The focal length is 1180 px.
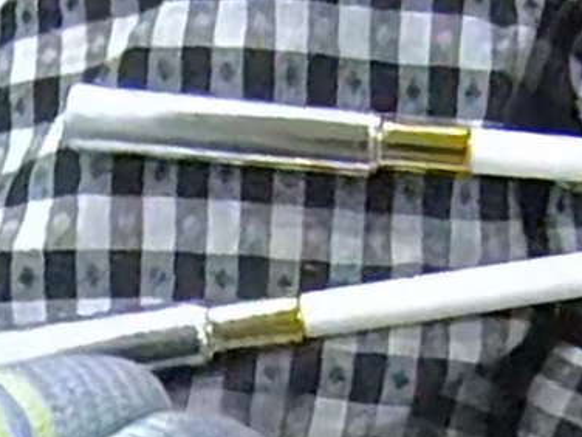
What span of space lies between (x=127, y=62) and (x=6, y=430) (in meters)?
0.128

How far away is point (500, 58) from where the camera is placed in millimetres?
273

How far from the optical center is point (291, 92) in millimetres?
274

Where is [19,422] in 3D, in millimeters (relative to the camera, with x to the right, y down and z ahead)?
(-39, 29, 173)

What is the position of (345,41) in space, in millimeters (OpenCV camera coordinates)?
(13, -40, 273)

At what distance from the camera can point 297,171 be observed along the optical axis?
10.84 inches

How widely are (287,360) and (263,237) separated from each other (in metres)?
0.030

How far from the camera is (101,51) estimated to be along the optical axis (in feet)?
0.951

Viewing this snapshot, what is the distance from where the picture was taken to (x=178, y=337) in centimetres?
26.3

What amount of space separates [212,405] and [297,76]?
77 mm

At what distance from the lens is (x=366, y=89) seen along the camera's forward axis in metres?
0.274

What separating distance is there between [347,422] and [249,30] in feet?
0.300

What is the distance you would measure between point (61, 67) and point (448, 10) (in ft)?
0.308

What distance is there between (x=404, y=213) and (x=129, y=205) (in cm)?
6.4

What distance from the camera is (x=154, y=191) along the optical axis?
27.3cm

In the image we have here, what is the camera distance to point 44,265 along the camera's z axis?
273 millimetres

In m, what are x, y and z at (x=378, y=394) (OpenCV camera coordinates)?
(0.019, 0.039, 0.263)

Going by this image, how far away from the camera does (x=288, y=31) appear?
0.895 feet
